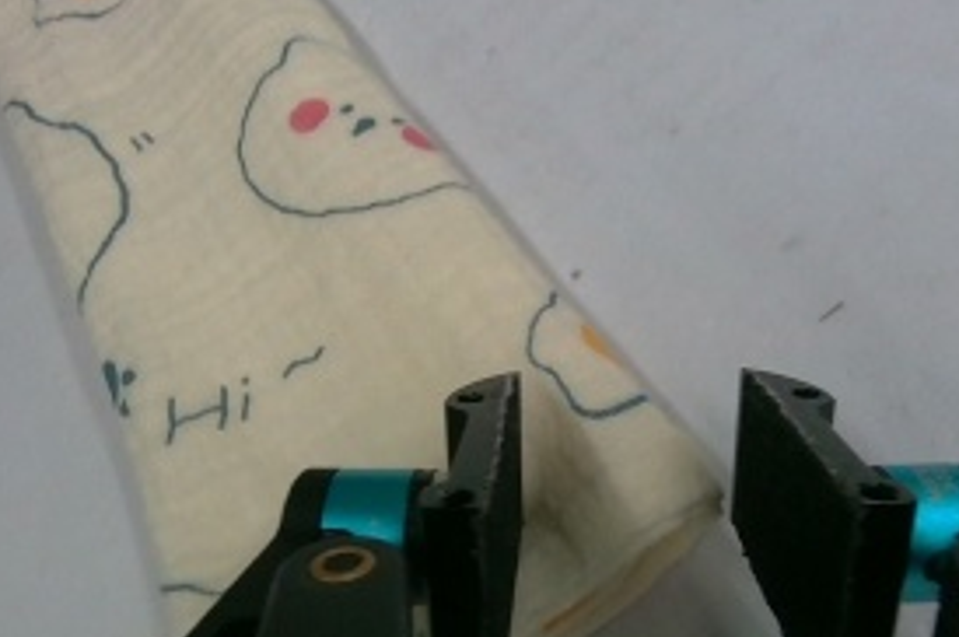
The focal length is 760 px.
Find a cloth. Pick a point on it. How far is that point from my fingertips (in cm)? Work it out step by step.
Where the fingertips would meet: at (612, 453), depth ≈ 11.2 cm
Cloth: at (302, 281), depth ≈ 12.5 cm
Ahead = object depth - fingertip depth = 12.5 - 11.2 = 1.3 cm
Right of the fingertips ≈ -5.0 cm
Down from the fingertips ≈ -2.7 cm
Straight-line distance = √(ahead² + right² + down²) = √(1.3² + (-5.0)² + (-2.7)²) = 5.8 cm
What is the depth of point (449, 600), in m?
0.07
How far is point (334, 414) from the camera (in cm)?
11.2
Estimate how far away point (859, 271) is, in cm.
12.3
